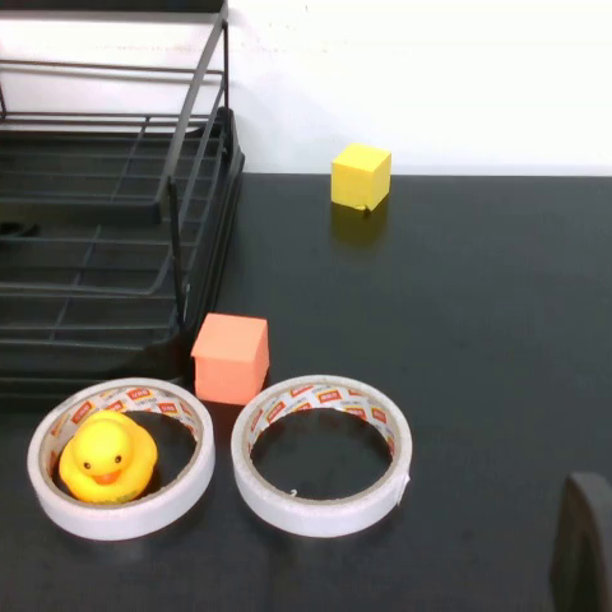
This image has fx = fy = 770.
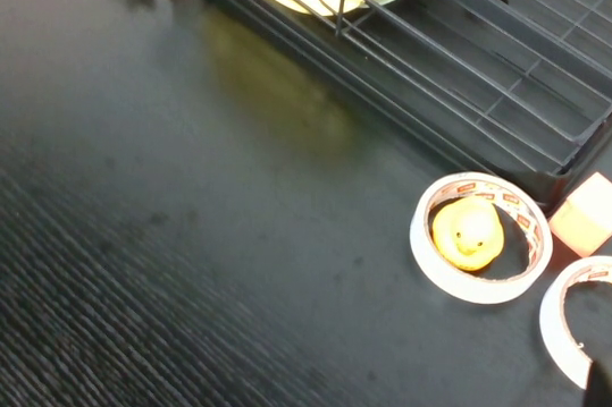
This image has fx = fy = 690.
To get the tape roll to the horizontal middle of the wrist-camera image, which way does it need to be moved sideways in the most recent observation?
Left

